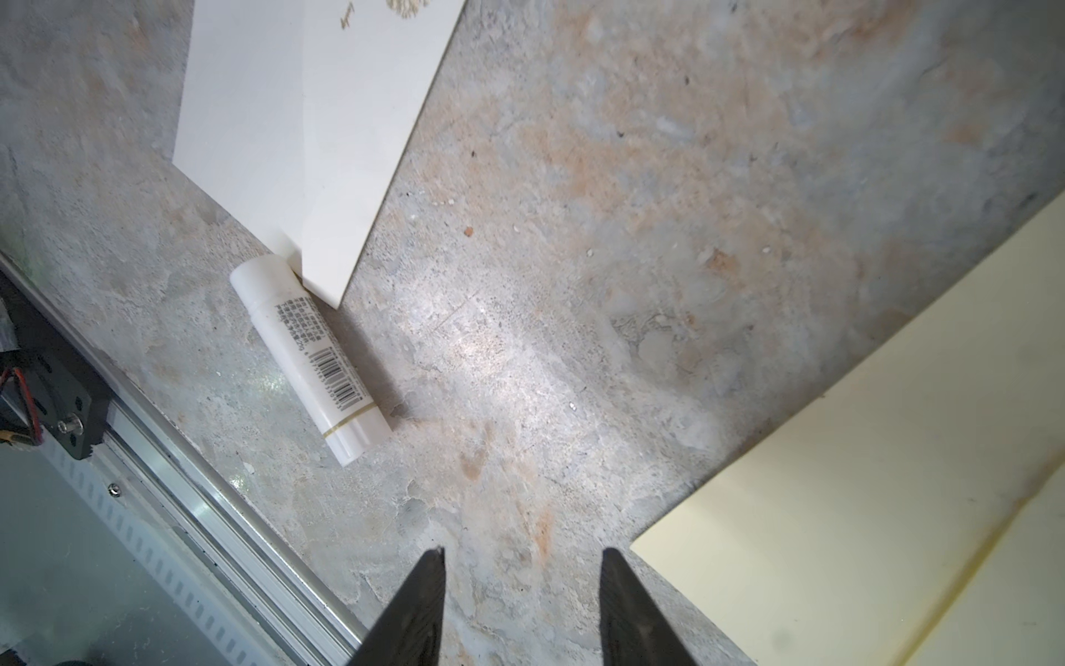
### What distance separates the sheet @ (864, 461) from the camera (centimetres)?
It's roughly 11.5 cm from the lens.

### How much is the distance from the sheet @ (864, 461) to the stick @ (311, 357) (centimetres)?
That's roughly 20.0 cm.

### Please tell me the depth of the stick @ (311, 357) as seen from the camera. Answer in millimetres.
Depth: 156 mm.

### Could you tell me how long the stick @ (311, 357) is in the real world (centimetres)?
I'd put the stick @ (311, 357) at 8.8 cm.

